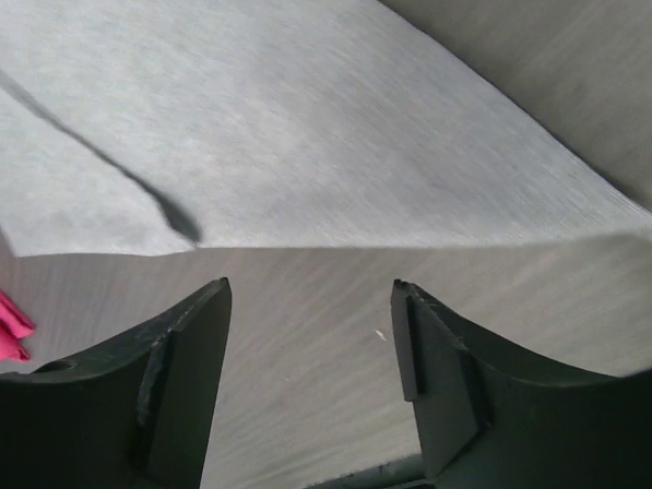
Prompt: What's the depth of point <525, 170> in this frame?
a: 4.4 inches b: 7.2 inches
Response: b

Prompt: Is point <89, 288> set back farther from the camera than point <286, 32>?
a: Yes b: No
Response: a

Prompt: Given point <364, 383> and point <532, 1>, return the one closer to the camera.
a: point <532, 1> b: point <364, 383>
Response: a

Prompt: Work out how far point <43, 249> is from the camera's viewpoint.
a: 6.2 inches b: 13.4 inches
Response: b

Prompt: Is point <271, 58> at less than 4 inches from the camera?
a: Yes b: No
Response: b

